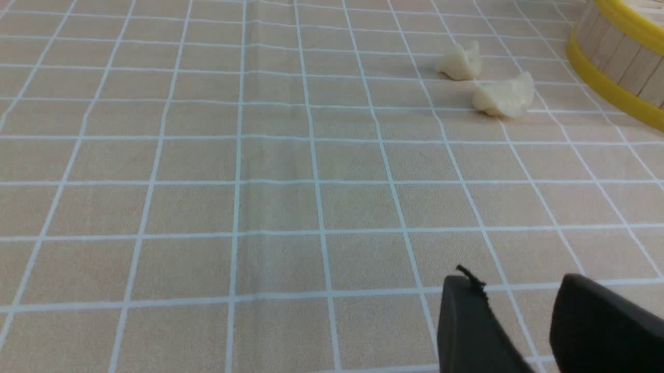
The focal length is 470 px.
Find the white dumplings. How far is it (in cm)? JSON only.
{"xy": [459, 62], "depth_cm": 38.9}
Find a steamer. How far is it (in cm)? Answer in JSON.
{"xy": [617, 57], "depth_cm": 38.0}
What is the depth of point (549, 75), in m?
0.41
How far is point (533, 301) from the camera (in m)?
0.25
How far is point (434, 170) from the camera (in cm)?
30.8
